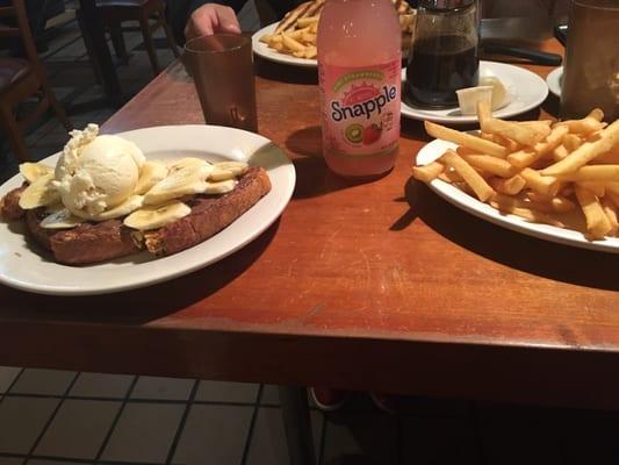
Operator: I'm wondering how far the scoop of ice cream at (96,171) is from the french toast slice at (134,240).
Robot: 6.5 cm
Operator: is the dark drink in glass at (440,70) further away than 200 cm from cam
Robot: No
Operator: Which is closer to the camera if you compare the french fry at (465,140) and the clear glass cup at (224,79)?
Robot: The french fry
